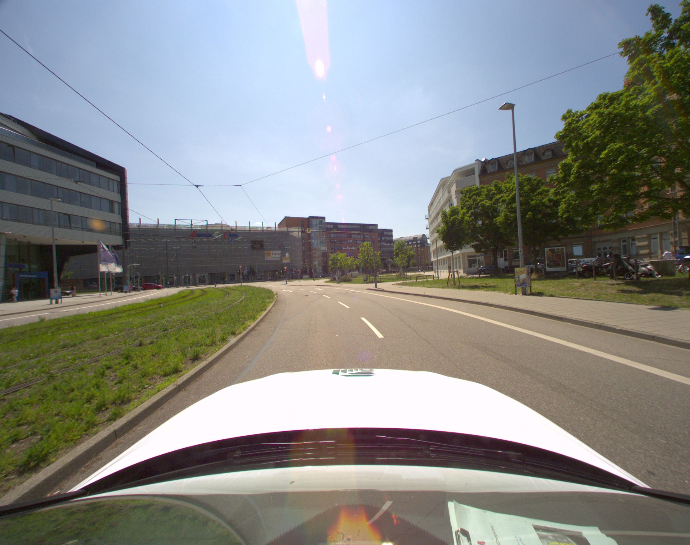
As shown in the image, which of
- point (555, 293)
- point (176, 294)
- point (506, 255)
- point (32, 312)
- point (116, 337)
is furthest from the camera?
point (506, 255)

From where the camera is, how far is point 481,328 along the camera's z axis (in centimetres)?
676

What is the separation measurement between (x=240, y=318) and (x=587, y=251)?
45274 mm

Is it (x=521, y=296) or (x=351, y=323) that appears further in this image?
(x=521, y=296)

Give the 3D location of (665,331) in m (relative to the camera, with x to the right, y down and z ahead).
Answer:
(6.44, 1.22, 5.28)

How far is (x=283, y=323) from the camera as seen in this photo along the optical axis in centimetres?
870

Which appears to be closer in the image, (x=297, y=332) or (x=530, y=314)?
(x=297, y=332)

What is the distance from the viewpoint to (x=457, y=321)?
25.6 ft

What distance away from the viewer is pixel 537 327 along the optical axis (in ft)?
21.7

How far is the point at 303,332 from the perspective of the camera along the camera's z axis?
7.11 m

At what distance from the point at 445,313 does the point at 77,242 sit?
176 feet

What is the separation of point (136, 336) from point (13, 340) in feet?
11.6

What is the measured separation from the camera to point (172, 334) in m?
6.88

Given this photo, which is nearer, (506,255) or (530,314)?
(530,314)

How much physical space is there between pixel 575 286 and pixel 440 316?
9.82 m

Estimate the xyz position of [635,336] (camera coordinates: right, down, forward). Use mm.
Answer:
(5998, 1352, 5418)

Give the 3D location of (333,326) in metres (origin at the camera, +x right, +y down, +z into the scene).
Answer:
(-0.48, 1.65, 7.74)

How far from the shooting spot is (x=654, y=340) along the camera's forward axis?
16.7ft

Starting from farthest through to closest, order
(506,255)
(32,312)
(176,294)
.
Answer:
(506,255) → (176,294) → (32,312)

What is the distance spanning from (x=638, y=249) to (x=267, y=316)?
40045 millimetres

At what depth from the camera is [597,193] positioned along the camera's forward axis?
1071cm

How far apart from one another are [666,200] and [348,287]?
26.4m

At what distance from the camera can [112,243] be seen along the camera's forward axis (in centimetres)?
4325
